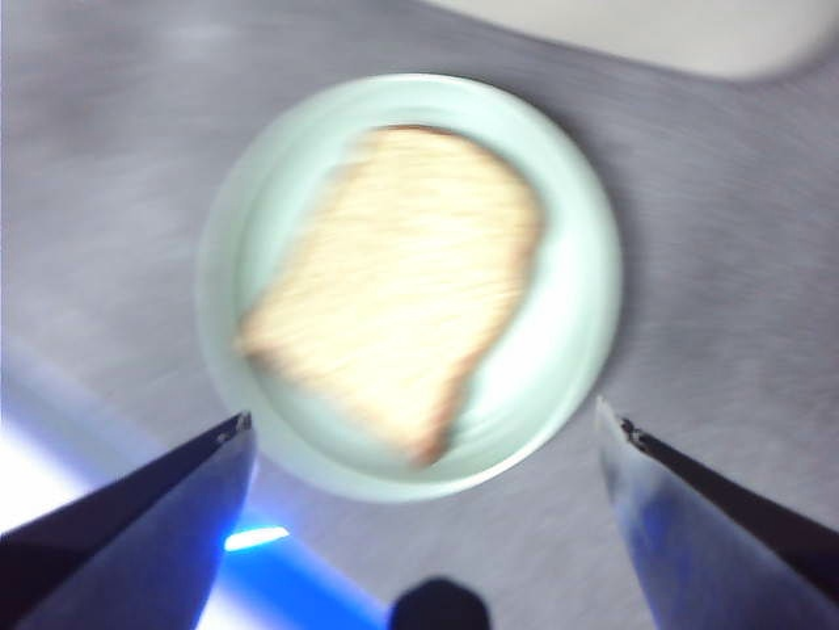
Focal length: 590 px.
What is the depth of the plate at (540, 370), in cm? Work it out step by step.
True size: about 19.8 cm
Edge pixels: (409, 75), (409, 499)
Size in the image = 499 - 75 = 424 px
Depth = focal length * true size / size in the image = 590 * 19.8 / 424 = 27.6 cm
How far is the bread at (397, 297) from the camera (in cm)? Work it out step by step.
True size: about 14.2 cm
Edge pixels: (332, 400), (490, 154)
Size in the image = sqrt((490 - 332)^2 + (400 - 154)^2) = 292 px
Depth = focal length * true size / size in the image = 590 * 14.2 / 292 = 28.7 cm
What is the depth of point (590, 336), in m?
0.257
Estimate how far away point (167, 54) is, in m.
0.364
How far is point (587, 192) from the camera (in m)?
0.253
